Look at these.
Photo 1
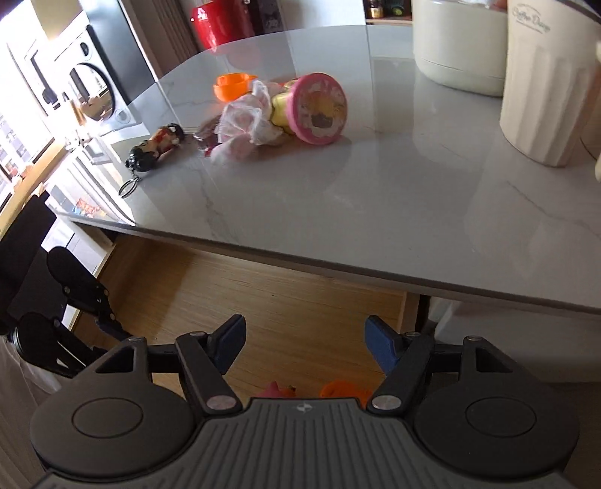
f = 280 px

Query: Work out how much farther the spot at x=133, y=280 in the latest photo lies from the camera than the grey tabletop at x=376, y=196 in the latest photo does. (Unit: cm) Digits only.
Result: 21.4
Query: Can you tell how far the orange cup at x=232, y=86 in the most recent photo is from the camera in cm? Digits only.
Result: 32.2
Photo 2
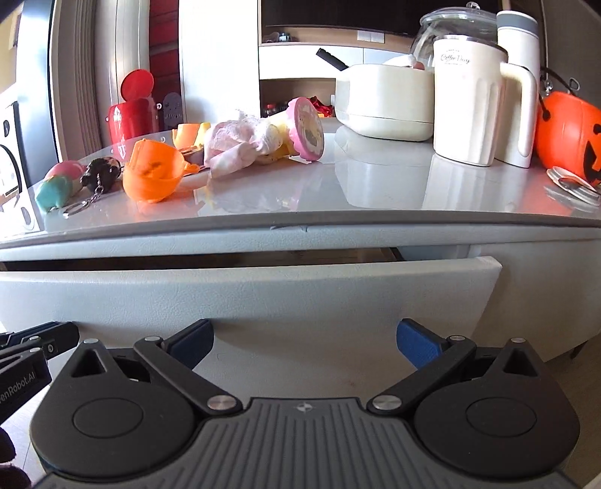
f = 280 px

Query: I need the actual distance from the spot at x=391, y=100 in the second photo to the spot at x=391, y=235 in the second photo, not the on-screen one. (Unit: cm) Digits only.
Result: 23.3
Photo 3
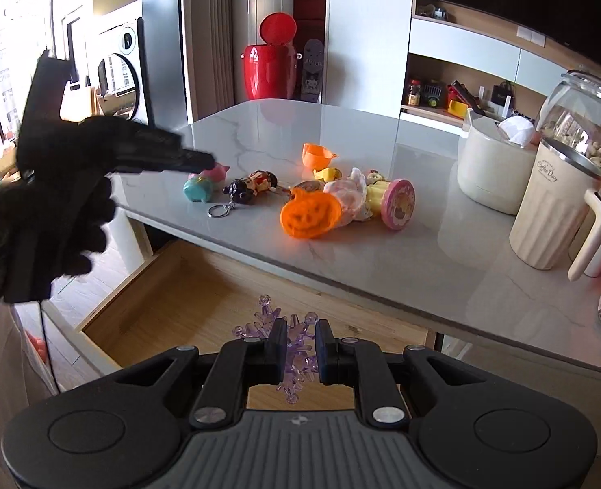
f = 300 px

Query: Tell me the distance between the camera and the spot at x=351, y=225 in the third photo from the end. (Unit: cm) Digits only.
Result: 20.5
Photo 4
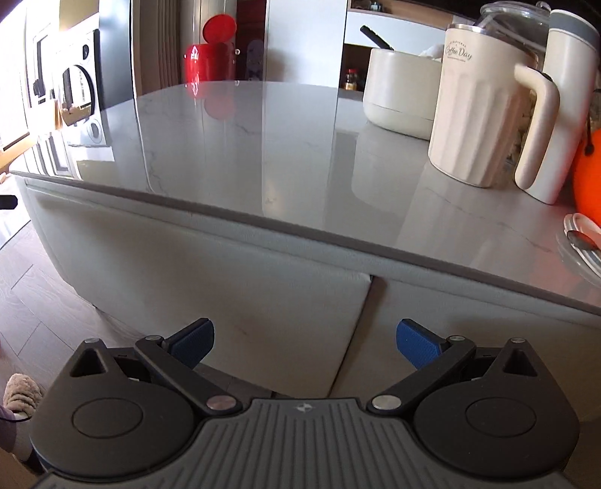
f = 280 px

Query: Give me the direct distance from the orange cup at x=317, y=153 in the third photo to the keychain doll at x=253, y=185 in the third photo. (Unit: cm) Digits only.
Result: 10.6
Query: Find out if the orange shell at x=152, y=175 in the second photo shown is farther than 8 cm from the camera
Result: yep
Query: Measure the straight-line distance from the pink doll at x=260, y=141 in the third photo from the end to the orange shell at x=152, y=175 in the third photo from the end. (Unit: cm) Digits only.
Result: 8.5
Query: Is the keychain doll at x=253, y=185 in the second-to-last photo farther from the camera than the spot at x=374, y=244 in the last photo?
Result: yep
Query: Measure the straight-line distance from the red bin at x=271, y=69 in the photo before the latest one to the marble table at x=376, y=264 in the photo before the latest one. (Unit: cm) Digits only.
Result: 117.8
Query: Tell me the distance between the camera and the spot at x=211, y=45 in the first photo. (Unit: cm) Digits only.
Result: 104.0
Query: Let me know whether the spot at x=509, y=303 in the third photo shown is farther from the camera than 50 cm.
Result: nope
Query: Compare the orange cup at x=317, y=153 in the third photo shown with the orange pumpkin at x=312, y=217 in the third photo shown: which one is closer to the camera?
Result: orange pumpkin
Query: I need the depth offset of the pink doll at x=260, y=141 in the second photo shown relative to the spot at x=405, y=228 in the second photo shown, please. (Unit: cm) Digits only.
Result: 5.4
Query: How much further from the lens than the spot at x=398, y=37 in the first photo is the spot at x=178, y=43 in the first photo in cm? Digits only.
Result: 67.7
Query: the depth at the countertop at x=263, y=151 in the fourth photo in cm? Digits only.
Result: 22.5
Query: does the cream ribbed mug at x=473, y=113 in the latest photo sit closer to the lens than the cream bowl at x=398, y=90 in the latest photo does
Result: yep
